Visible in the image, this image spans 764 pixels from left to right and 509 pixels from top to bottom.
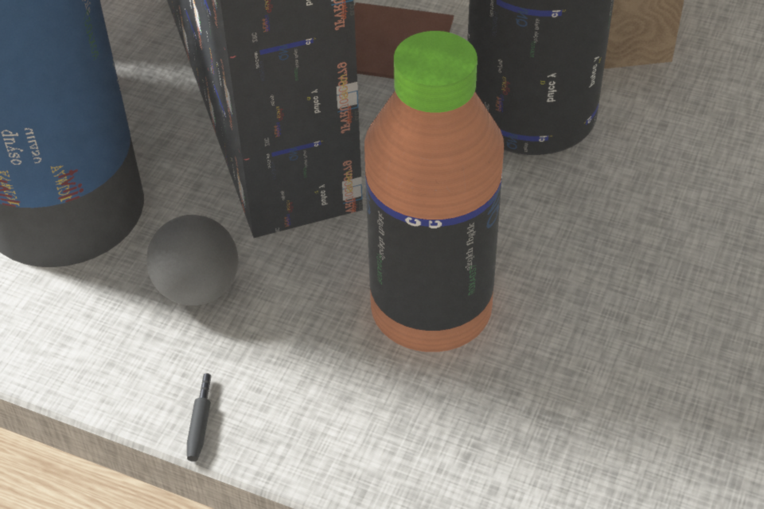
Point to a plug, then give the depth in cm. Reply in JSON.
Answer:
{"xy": [199, 421], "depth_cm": 52.9}

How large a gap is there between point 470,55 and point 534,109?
14.3cm

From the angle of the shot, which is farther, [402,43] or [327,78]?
[327,78]

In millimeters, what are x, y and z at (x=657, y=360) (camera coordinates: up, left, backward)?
(-45, -117, -553)

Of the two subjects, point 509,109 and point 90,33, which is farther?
point 509,109

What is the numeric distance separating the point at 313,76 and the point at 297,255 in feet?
0.304

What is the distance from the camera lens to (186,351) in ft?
1.839

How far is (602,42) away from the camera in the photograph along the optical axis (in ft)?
1.951

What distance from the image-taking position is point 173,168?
634 millimetres

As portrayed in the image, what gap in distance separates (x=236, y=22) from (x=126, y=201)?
0.124 m

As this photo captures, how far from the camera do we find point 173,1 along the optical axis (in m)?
0.680

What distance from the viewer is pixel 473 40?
0.604m

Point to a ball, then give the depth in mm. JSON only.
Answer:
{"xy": [192, 260], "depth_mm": 548}

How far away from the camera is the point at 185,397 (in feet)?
1.788

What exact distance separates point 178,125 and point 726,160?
271mm

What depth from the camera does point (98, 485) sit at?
1.426 m

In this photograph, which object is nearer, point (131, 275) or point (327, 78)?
point (327, 78)

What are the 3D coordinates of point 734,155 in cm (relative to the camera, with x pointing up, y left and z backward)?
(4.8, -17.2, -63.2)

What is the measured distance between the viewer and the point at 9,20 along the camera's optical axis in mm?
489
